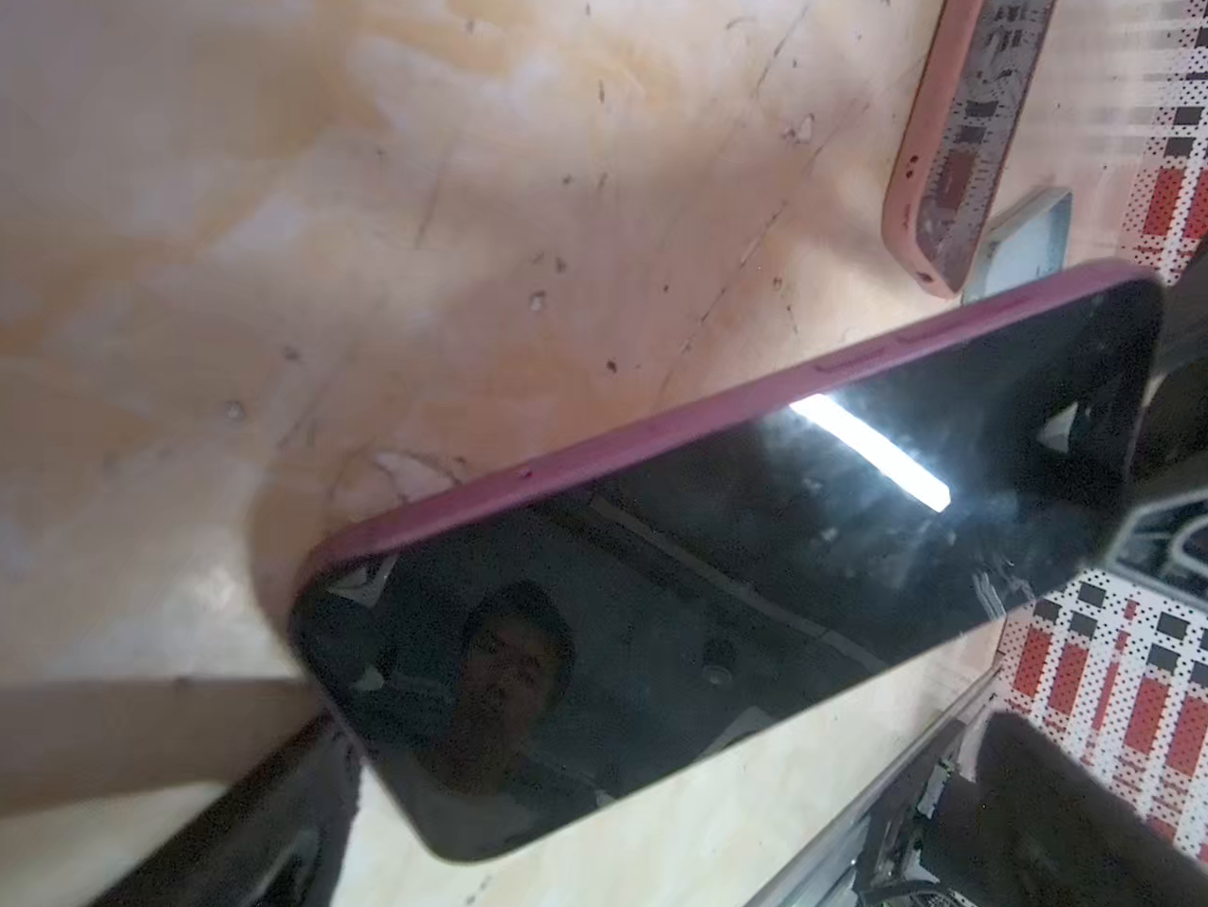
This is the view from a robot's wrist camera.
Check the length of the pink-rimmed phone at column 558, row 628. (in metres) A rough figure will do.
I'd put the pink-rimmed phone at column 558, row 628 at 0.14 metres.
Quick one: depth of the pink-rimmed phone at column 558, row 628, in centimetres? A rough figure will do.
The pink-rimmed phone at column 558, row 628 sits about 9 centimetres away.
